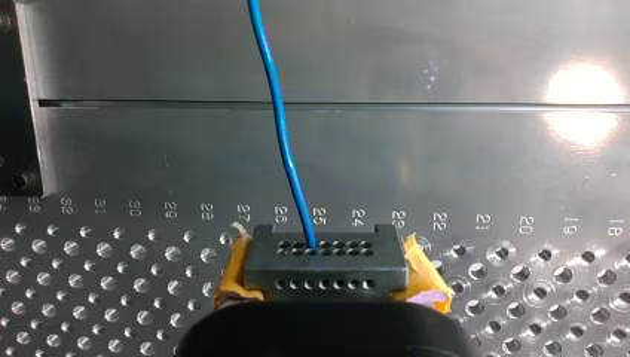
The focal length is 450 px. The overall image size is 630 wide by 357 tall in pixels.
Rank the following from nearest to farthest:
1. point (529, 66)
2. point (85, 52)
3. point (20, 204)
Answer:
point (529, 66)
point (85, 52)
point (20, 204)

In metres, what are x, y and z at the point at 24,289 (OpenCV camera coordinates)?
(-0.172, 0.058, 0.264)

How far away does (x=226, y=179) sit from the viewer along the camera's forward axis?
23.0cm

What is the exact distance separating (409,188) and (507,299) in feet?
0.247

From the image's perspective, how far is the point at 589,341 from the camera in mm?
224

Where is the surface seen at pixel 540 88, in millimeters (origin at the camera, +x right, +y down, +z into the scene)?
(99, -46, 200)

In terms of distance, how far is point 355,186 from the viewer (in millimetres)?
222

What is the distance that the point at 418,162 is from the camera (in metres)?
0.215

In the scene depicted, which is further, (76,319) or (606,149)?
(76,319)

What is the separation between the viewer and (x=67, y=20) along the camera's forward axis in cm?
22.1

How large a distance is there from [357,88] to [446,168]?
57mm

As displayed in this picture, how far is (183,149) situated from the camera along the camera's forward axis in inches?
9.04

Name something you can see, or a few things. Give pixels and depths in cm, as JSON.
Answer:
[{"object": "smooth metal plate", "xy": [482, 67], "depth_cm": 20.1}]

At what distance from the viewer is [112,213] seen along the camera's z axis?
244 mm

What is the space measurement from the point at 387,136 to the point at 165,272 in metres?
0.141

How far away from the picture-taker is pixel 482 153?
0.210 meters

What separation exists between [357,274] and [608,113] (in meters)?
0.154

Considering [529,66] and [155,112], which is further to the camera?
[155,112]
